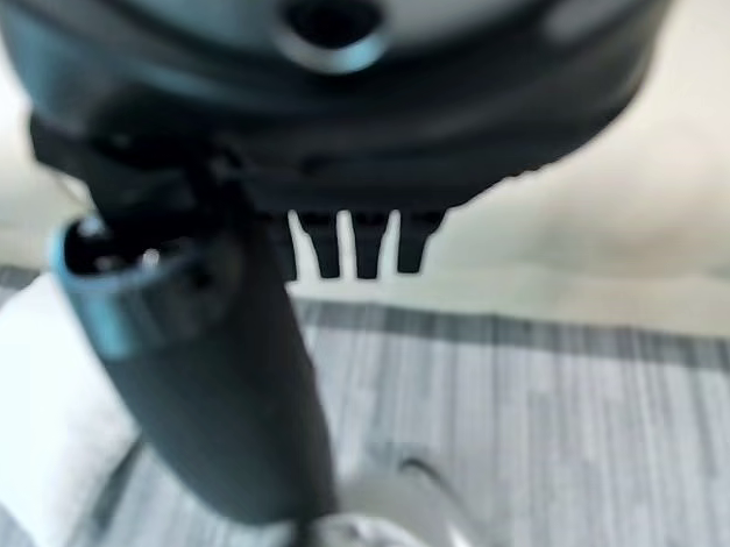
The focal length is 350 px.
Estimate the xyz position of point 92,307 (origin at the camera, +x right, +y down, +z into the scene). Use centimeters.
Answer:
(-4.5, 0.6, 5.8)

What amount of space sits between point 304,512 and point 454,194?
99 mm

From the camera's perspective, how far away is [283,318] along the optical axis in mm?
79

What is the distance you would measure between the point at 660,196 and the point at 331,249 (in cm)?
31.3

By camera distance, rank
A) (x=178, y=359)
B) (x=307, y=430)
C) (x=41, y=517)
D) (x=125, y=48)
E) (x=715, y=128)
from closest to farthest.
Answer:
(x=125, y=48)
(x=178, y=359)
(x=307, y=430)
(x=715, y=128)
(x=41, y=517)

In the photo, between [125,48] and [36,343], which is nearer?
[125,48]

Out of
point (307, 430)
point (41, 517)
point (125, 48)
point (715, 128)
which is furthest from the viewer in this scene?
point (41, 517)

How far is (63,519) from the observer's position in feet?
1.508

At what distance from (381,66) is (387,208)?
34 mm

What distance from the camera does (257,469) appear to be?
0.085 metres

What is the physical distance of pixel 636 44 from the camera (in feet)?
0.163

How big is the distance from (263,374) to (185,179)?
0.137ft

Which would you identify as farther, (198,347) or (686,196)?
(686,196)

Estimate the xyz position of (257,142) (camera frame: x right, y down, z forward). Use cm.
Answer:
(-1.6, -2.0, 5.5)

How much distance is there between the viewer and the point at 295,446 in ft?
0.294

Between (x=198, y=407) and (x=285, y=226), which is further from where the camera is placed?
(x=285, y=226)

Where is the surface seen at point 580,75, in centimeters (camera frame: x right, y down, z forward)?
(3.0, -2.7, 4.9)

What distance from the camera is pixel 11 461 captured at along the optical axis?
484 millimetres

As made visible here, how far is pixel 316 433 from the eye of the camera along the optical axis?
9.7 centimetres

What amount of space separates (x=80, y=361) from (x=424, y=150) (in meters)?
0.693

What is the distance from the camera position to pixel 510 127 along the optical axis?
5.4 cm

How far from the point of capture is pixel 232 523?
3.78 inches
